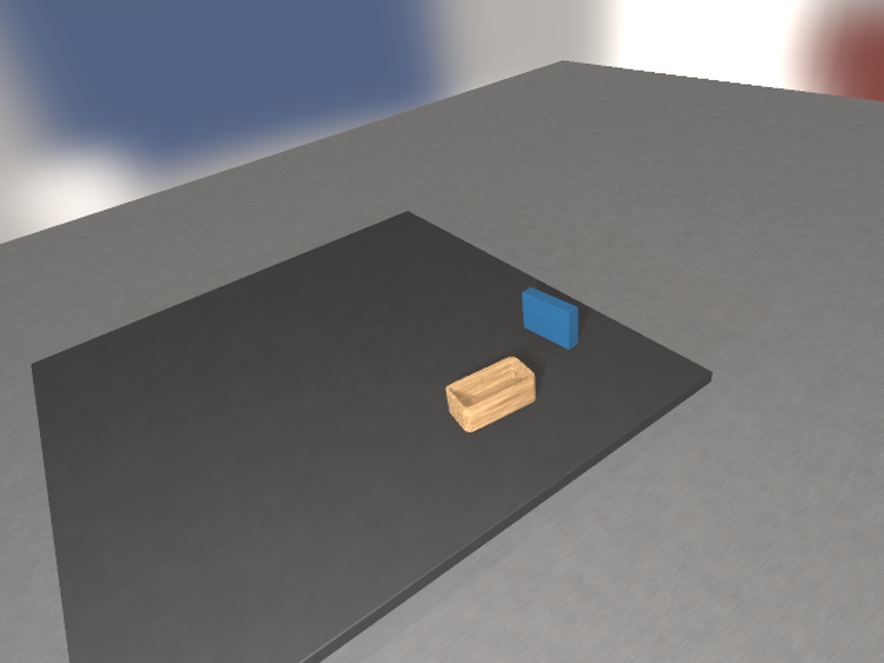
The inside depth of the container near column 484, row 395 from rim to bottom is 51 mm.
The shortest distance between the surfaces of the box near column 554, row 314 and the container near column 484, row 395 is 141 mm.
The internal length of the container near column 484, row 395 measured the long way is 149 mm.
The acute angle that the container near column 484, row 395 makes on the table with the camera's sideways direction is 28°.
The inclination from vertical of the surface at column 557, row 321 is 0°.
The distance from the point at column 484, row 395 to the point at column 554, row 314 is 236 mm.
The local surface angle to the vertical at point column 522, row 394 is 0°.
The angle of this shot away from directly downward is 54°.
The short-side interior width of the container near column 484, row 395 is 69 mm.
